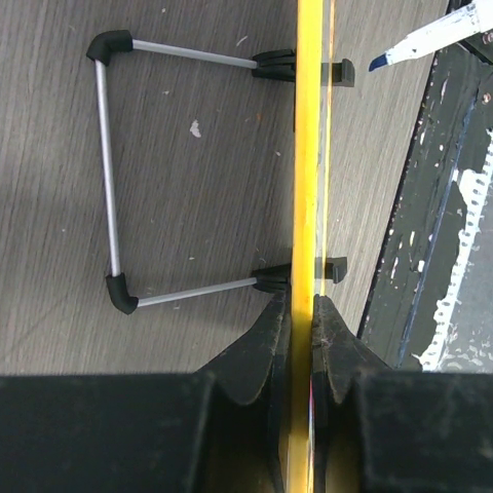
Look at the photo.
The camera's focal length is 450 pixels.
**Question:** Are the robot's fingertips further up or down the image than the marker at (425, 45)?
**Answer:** down

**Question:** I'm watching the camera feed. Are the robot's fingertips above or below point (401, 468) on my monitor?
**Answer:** above

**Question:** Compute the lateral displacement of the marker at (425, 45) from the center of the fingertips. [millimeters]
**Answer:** 40 mm right

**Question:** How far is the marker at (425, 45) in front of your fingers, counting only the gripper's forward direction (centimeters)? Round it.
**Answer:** approx. 6 cm

